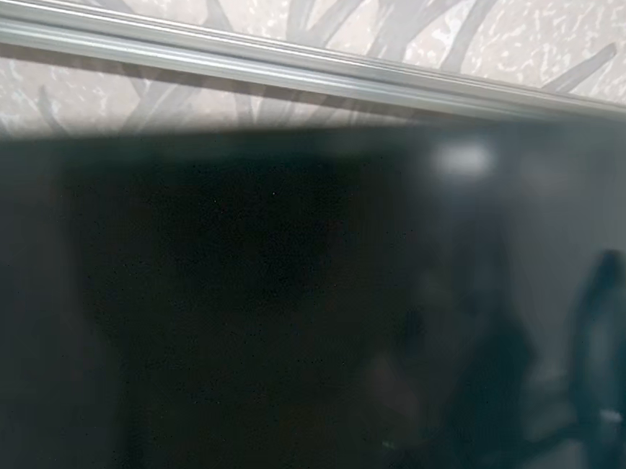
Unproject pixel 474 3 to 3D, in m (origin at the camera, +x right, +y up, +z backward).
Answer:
(0.149, 0.200, -0.483)

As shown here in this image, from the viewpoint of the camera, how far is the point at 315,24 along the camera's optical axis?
454mm

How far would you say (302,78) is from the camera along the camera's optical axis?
43.6cm

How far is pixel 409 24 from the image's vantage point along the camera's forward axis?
1.562 ft

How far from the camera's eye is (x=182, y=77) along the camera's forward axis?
0.445m

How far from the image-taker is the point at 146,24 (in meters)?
0.388

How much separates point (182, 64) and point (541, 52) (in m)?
0.364

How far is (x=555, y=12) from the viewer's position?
0.507 metres

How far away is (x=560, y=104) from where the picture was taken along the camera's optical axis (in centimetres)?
53.0

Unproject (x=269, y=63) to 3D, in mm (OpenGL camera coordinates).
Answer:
(-38, 135, -427)

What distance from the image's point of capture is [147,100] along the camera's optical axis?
447mm

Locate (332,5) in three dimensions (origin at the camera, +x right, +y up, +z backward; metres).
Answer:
(0.016, 0.187, -0.449)

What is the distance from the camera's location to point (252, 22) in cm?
43.8
